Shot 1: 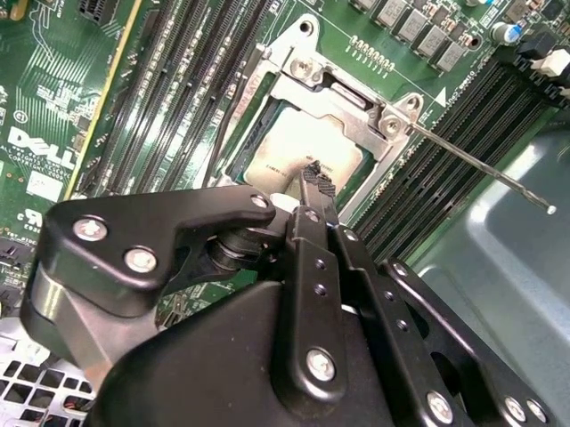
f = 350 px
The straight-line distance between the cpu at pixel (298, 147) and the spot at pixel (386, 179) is 4.9 cm.
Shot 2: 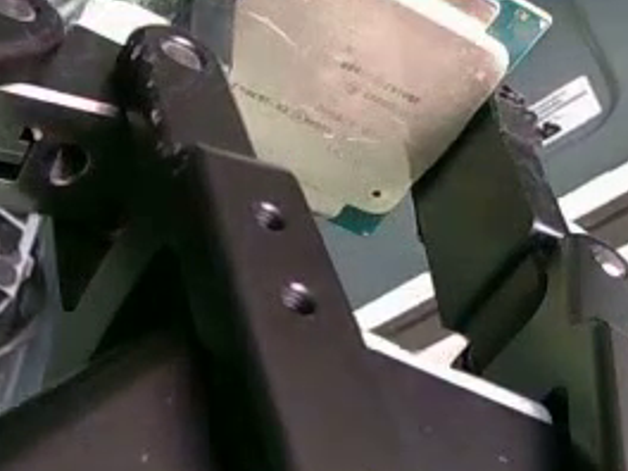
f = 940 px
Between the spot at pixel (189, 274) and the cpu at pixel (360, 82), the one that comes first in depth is the spot at pixel (189, 274).
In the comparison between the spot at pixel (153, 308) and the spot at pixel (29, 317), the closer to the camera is the spot at pixel (153, 308).
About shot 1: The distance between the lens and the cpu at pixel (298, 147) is 15.1 cm.
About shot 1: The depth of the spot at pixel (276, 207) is 12.8 cm.
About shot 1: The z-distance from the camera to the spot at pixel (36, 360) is 22.5 cm.
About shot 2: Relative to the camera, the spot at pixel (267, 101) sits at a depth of 14.6 cm.
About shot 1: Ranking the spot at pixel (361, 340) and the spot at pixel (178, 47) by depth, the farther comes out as the spot at pixel (178, 47).
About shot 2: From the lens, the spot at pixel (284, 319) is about 7.8 cm away.
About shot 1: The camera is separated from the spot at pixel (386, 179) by 17.1 cm.
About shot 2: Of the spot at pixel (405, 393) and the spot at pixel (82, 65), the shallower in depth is the spot at pixel (405, 393).
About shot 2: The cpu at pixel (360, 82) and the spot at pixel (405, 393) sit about 6.7 cm from each other.
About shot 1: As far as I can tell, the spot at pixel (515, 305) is 14.4 cm from the camera.
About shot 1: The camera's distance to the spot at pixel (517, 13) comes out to 13.6 cm.
